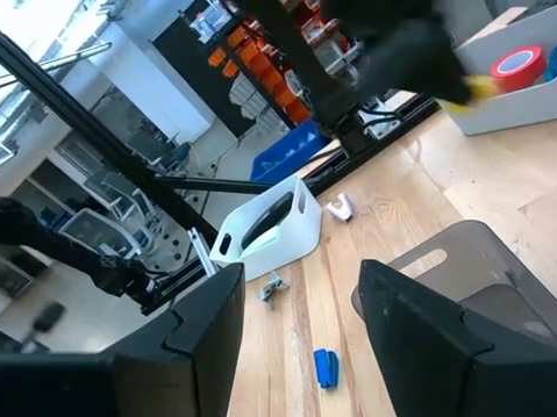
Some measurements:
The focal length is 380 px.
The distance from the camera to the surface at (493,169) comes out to 19 inches.
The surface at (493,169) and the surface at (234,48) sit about 101 inches from each other.
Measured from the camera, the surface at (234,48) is 107 inches away.
